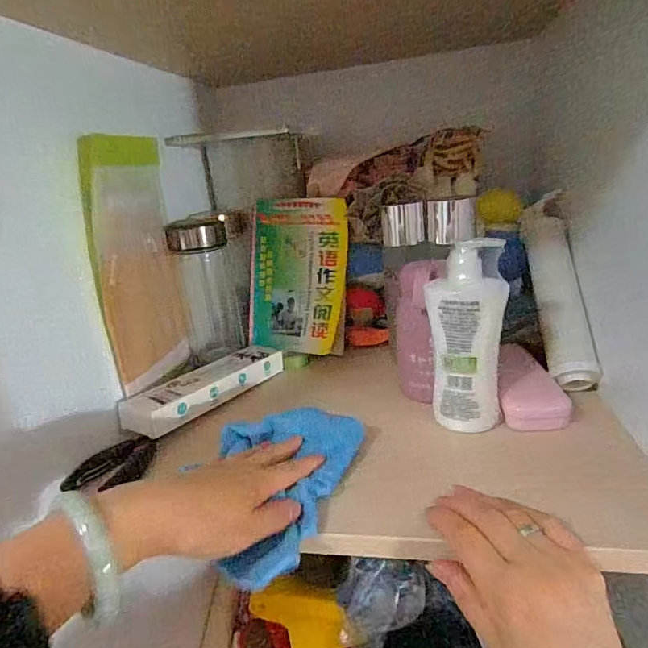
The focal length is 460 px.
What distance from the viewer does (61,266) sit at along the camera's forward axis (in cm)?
40.7

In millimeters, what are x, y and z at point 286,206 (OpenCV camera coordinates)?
(-49, -153, 594)

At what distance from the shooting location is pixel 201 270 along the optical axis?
58.4 centimetres

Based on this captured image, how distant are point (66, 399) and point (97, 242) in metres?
0.145

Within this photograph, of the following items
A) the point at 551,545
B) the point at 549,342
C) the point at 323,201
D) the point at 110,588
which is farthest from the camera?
the point at 323,201

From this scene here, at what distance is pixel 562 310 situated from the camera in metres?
0.470

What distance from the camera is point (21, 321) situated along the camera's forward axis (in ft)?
1.206

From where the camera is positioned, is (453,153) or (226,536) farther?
(453,153)

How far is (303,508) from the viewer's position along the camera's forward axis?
0.327 m

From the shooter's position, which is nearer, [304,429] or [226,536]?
[226,536]

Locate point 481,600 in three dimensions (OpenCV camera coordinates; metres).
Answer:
(0.092, 0.161, 0.264)

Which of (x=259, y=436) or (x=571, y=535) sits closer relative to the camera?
(x=571, y=535)

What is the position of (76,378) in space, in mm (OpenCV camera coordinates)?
(-225, 49, 414)

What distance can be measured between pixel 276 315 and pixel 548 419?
353 millimetres

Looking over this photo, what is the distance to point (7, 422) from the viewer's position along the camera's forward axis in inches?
13.69

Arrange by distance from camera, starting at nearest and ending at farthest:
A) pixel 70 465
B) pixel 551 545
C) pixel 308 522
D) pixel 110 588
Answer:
pixel 110 588, pixel 551 545, pixel 308 522, pixel 70 465

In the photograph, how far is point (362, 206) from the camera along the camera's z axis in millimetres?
550

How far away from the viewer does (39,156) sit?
1.250 feet

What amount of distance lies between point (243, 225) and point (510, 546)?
48.3cm

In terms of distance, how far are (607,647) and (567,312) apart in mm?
303

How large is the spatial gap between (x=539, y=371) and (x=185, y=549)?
0.364m

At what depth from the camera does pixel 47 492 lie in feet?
1.205

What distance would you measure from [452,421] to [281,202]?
1.159 feet
